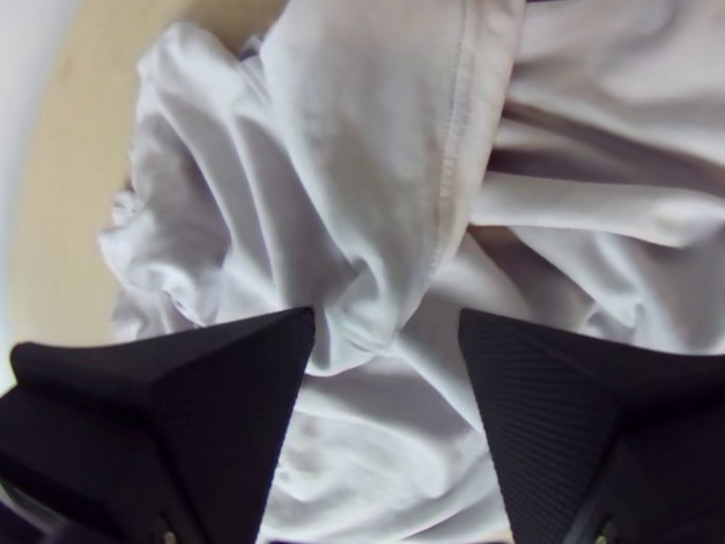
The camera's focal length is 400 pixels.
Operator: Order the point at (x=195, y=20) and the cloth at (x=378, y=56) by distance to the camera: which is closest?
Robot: The cloth at (x=378, y=56).
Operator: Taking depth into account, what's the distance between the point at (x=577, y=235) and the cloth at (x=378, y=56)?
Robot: 0.092m.
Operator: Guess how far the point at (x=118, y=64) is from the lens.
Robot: 0.239m.
